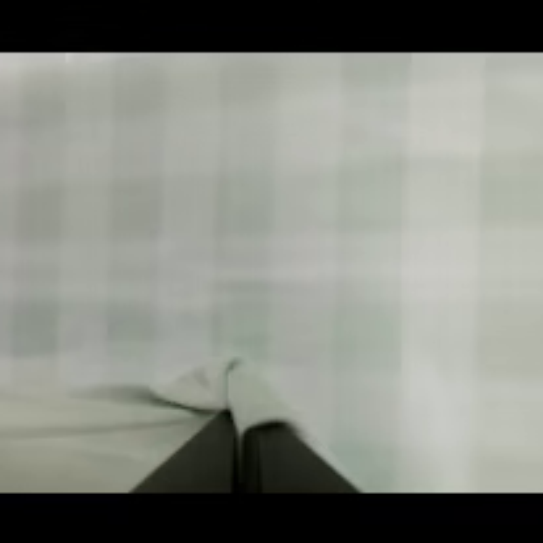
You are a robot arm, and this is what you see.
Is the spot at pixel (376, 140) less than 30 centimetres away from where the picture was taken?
No.
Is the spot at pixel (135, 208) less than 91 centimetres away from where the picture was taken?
Yes.
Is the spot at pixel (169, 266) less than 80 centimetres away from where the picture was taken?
Yes.
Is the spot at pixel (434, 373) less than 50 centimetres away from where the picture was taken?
Yes.
